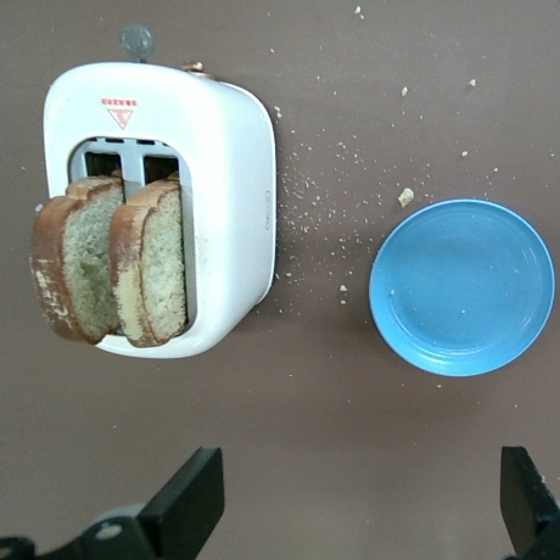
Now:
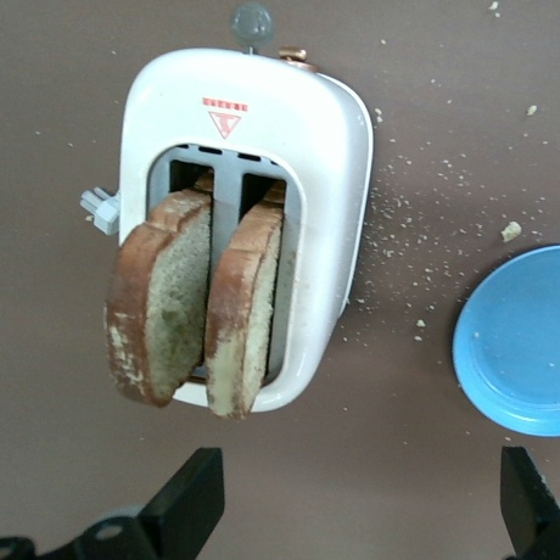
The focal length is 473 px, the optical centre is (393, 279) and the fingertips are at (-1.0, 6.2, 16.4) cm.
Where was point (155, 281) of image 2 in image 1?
[69, 235]
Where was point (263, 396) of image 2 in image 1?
[185, 339]
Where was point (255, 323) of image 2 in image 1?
[159, 267]
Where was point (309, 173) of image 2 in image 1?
[194, 149]
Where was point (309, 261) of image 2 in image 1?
[204, 219]
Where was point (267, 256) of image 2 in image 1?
[161, 213]
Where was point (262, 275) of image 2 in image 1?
[156, 226]
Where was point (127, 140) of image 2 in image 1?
[48, 140]
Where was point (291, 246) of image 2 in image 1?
[189, 210]
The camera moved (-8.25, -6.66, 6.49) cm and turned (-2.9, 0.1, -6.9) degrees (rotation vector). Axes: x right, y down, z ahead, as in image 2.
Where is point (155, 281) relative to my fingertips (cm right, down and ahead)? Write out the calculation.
Match in image 1: (69, 235)
Lens distortion: small
With the camera's turn undone = (69, 235) rotated by (2.9, -0.1, 6.9) degrees = (74, 172)
Disparity in y = 172 - 281 = -109 px
Pixels from centre = 172 - 279 = -107 px
Depth = (focal length * move down - pixels from centre * move ahead) / disparity = (473 * (-6.66) - (-107) * 6.49) / (-109) = (-3150.18 - (-694.43)) / (-109) = -2455.75 / (-109) = 22.5 cm
Right of the camera = (x - centre x) * depth / focal length = (155 - 393) * 22.5 / 473 = -11.3 cm
Down from the camera = (y - centre y) * depth / focal length = (281 - 279) * 22.5 / 473 = 0.1 cm
From the fingertips = (right, down, depth) - fingertips = (-11.3, 0.1, 22.5) - (-1.0, 6.2, 16.4) = (-10.3, -6.1, 6.1) cm
Between the fingers? no
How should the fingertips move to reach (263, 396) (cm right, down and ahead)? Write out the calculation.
Match in image 1: (185, 339)
Lens distortion: small
With the camera's turn undone = (185, 339) rotated by (2.9, -0.1, 6.9) degrees = (181, 290)
Disparity in y = 290 - 396 = -106 px
Pixels from centre = 290 - 279 = 11 px
Depth = (focal length * move down - pixels from centre * move ahead) / disparity = (473 * (-6.66) - 11 * 6.49) / (-106) = (-3150.18 - 71.39) / (-106) = -3221.57 / (-106) = 30.4 cm
Right of the camera = (x - centre x) * depth / focal length = (263 - 393) * 30.4 / 473 = -8.4 cm
Down from the camera = (y - centre y) * depth / focal length = (396 - 279) * 30.4 / 473 = 7.5 cm
From the fingertips = (right, down, depth) - fingertips = (-8.4, 7.5, 30.4) - (-1.0, 6.2, 16.4) = (-7.4, 1.3, 14.0) cm
Between the fingers? no
